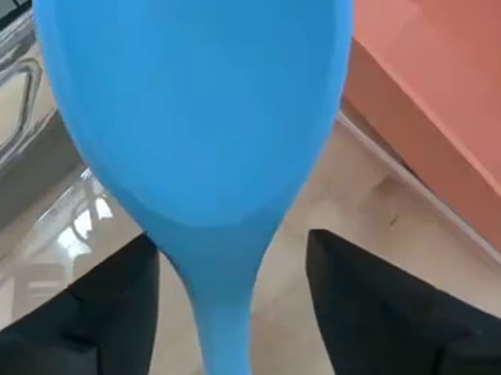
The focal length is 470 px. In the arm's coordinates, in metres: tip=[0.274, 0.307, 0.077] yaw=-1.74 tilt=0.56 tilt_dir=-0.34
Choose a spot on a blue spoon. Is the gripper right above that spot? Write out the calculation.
Blue spoon: at (194, 97)
Spot straight below the gripper: (239, 253)
Gap right in the picture ≈ -0.014 m
Gap up in the picture ≈ 0.026 m
Picture right, in the arm's axes = (cos(yaw), sin(yaw)) = (cos(-1.74), sin(-1.74)) = (-0.168, -0.986)
Picture up, in the arm's axes = (-sin(yaw), cos(yaw)) = (0.986, -0.168)
Move = gap right × picture right + gap up × picture up = -0.014 × (-0.168, -0.986) + 0.026 × (0.986, -0.168) = (0.028, 0.009) m
New position = tip + move = (0.274, 0.307) + (0.028, 0.009) = (0.302, 0.316) m
Distance to move = √(0.028² + 0.009²) = 0.029 m
Lined up (within 0.02 m)? 0.029 ≥ 0.02, so no
